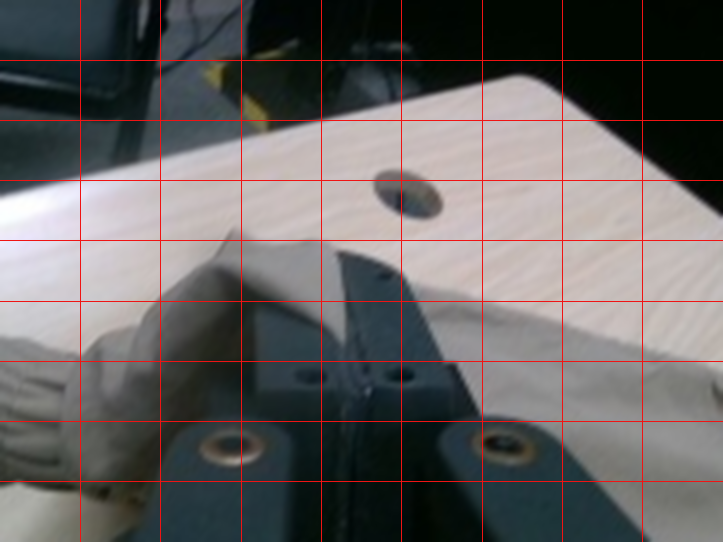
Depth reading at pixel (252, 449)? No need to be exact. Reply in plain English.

Pixel (252, 449) lies at roughly 7 cm from the camera.

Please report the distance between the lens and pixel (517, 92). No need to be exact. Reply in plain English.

From the look of it, pixel (517, 92) is 70 cm from the camera.

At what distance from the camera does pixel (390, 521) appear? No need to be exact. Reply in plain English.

The distance from the camera to pixel (390, 521) is 8 cm.

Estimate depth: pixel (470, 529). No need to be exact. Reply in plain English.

The camera is separated from pixel (470, 529) by 7 cm.

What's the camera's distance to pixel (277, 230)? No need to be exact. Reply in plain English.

From the viewpoint of this photo, pixel (277, 230) is 47 cm away.

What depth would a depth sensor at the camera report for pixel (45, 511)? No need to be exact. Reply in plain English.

The range from the camera to pixel (45, 511) is 30 cm.

